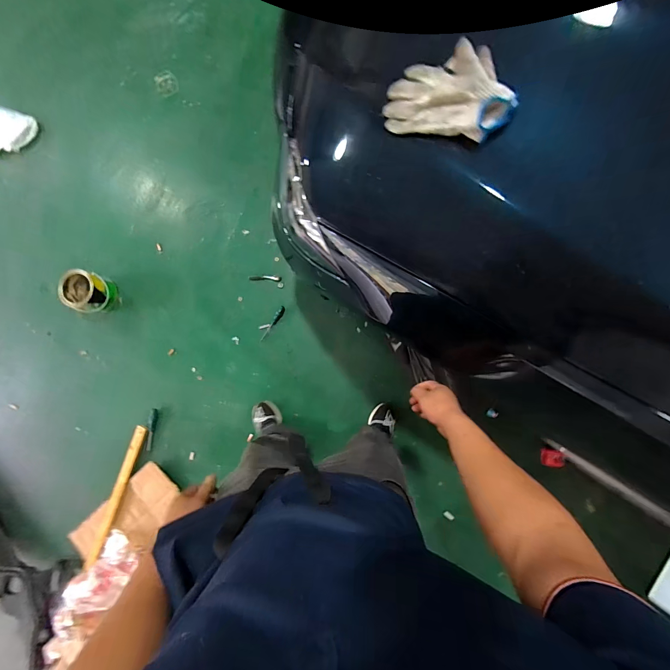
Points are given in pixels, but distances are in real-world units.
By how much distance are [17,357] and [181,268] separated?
896 millimetres

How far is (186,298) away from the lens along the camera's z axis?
1504 mm

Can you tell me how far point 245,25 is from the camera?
1598 mm

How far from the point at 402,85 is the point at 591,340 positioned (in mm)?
530

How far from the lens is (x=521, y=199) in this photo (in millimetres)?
517

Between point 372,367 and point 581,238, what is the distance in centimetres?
96.7

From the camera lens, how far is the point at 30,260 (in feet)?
5.45

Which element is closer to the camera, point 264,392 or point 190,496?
point 190,496

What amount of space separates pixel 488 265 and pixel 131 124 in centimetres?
183.1

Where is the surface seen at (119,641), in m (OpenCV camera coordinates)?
(-0.244, 0.348, 0.373)

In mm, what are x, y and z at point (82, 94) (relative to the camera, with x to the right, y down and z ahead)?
(-1233, -1175, 1607)

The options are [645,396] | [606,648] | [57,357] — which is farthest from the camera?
[57,357]

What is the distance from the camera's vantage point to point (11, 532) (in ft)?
4.63

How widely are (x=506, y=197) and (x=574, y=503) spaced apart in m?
1.38

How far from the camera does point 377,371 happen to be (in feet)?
4.50

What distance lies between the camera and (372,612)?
0.773ft

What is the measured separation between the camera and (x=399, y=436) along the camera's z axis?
134.4 cm

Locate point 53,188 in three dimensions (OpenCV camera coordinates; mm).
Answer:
(-1405, -732, 1642)

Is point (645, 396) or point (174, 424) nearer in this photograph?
point (645, 396)

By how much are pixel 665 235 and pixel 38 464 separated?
2437mm

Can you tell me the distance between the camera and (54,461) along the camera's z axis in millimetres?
1502

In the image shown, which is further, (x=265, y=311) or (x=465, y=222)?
(x=265, y=311)

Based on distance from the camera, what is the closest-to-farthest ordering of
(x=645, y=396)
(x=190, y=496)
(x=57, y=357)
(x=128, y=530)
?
(x=645, y=396), (x=190, y=496), (x=128, y=530), (x=57, y=357)
